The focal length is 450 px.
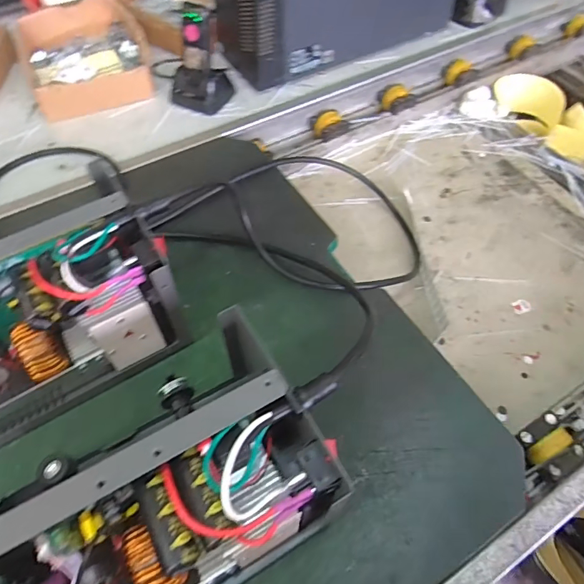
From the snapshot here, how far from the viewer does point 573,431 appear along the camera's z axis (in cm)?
50.6

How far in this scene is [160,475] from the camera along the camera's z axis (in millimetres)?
283

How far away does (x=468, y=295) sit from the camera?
62.5 centimetres

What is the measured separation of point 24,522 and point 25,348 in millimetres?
190

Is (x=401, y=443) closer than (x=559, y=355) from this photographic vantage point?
Yes

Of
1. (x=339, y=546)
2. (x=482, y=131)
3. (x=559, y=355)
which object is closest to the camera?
(x=339, y=546)

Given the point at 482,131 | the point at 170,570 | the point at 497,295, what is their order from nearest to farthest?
the point at 170,570 < the point at 497,295 < the point at 482,131

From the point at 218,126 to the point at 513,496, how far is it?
62.8 cm

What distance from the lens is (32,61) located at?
76.2 cm

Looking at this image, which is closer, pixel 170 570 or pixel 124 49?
pixel 170 570

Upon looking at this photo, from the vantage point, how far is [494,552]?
1.250ft

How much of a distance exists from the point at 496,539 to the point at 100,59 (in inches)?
34.18

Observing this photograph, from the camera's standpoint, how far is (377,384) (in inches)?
17.80

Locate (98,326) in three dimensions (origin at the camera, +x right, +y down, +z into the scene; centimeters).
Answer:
(-17.0, 3.1, 39.4)

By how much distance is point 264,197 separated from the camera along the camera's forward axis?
60.9 cm

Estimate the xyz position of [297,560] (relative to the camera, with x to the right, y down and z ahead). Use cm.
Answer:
(0.5, 22.2, 37.2)

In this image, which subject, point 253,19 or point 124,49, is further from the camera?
point 124,49

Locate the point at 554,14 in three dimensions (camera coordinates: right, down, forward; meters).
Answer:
(0.551, -0.581, 0.940)

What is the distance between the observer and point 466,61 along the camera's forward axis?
0.87 metres

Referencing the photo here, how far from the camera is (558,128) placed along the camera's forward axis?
3.149 feet

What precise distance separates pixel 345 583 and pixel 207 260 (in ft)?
1.18

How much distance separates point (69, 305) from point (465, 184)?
635mm

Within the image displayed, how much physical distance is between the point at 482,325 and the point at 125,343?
0.45m
